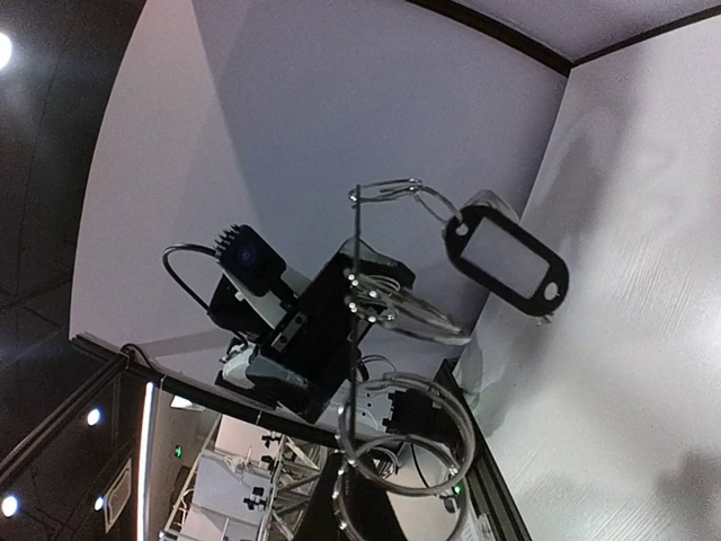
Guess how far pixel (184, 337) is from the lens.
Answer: Around 83.1 centimetres.
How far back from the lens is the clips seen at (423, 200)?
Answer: 75.7 centimetres.
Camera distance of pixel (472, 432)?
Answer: It's roughly 60.2 centimetres from the lens.
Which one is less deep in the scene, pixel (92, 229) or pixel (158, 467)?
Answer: Pixel (92, 229) is in front.
